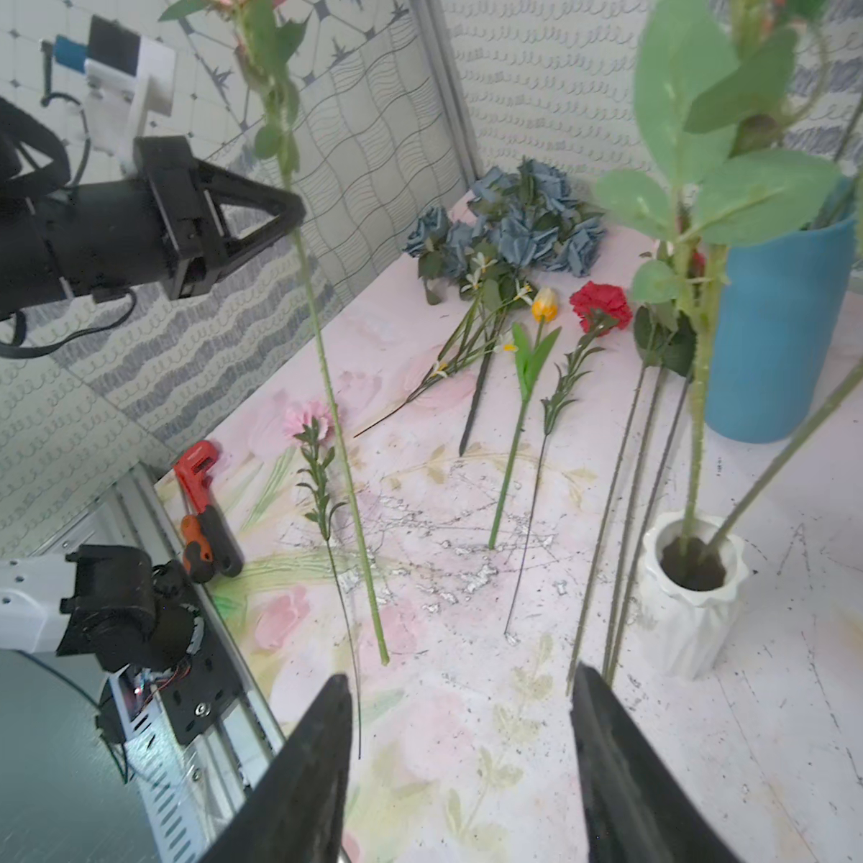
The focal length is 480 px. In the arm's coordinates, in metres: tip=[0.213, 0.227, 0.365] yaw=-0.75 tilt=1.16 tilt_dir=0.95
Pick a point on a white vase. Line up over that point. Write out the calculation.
White vase: pixel (693, 598)
Where the gripper would land: (583, 803)
Gap right in the image: about 0.080 m
Gap up in the image: about 0.071 m
Image right, in the arm's axes = (cos(yaw), sin(yaw)) = (cos(-0.75), sin(-0.75)) = (0.732, -0.682)
Image up, in the arm's axes = (-sin(yaw), cos(yaw)) = (0.682, 0.732)
Move = gap right * image right + gap up * image up = 0.080 * (0.732, -0.682) + 0.071 * (0.682, 0.732) = (0.107, -0.003) m
Goal = tip + move = (0.213, 0.227) + (0.107, -0.003) = (0.320, 0.224) m
Distance to move = sqrt(0.107^2 + (-0.003)^2) = 0.107 m
Lined up already (within 0.02 m)? 0.107 >= 0.02, so no
